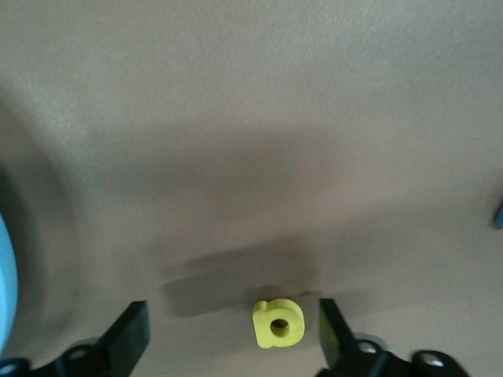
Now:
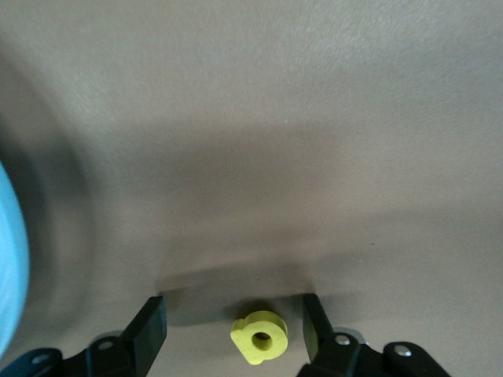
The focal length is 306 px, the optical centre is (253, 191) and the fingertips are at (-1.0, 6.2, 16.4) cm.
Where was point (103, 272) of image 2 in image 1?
[91, 278]
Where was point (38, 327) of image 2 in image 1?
[32, 334]
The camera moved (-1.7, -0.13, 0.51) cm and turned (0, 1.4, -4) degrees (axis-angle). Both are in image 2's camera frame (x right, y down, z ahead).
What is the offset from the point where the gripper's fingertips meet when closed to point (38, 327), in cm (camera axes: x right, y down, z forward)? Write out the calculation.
Same point in image 1: (32, 334)
Lens distortion: small
With the camera's turn undone = (32, 334) rotated by (0, -1.4, 4) degrees = (11, 320)
Disparity in x = 11 − 38 = -27 px
Pixels from centre = 11 − 253 = -242 px
Depth = (focal length × move right − pixels from centre × move ahead) ÷ disparity = (306 × (-1.7) − (-242) × 0.51) ÷ (-27) = (-520.2 − (-123.42)) ÷ (-27) = -396.78 ÷ (-27) = 14.7 cm
Right of the camera ≈ -10.5 cm
Down from the camera ≈ 6.6 cm
Offset = (right, down, depth) − fingertips = (-10.5, 6.6, 14.7) − (-1.0, 6.2, 16.4) = (-9.5, 0.4, -1.7) cm
Between the fingers? no
